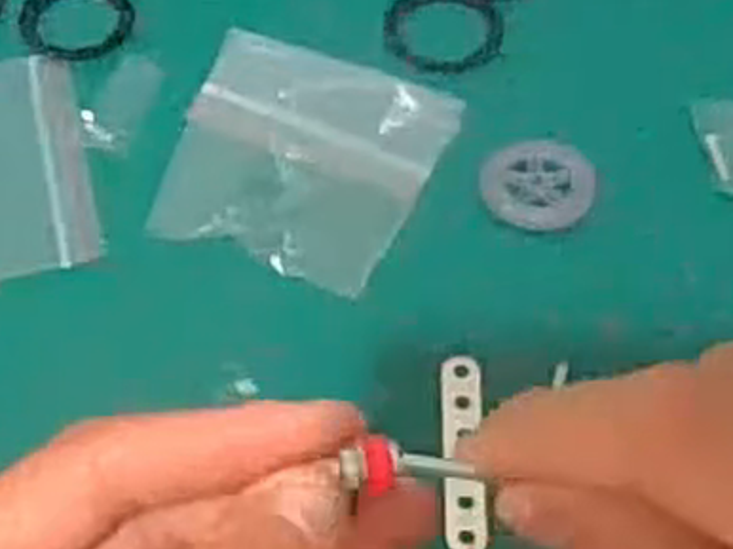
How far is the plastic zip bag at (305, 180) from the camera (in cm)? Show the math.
Edges: (183, 127), (419, 203)
Physical size ≈ 7.3 cm
Size in the image = sqrt((419 - 183)^2 + (203 - 127)^2) = 248 px
Focal length ≈ 1460 px
Distance from the camera = focal length * physical size / size in the image = 1460 * 7.3 / 248 = 43.0 cm
